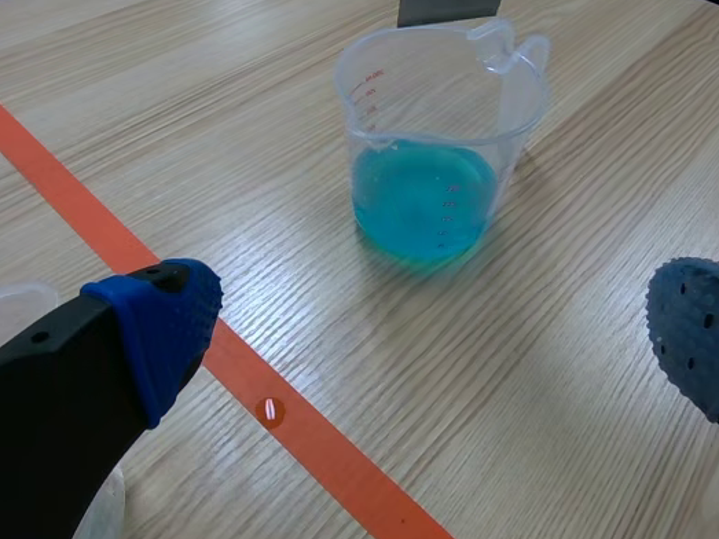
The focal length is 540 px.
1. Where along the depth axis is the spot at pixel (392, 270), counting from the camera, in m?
I'd estimate 0.276 m.
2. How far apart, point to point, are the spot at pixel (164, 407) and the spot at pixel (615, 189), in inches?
roughly 11.8 in
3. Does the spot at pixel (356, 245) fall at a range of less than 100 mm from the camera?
no
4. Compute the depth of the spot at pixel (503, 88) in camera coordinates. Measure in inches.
Looks like 10.3 in.
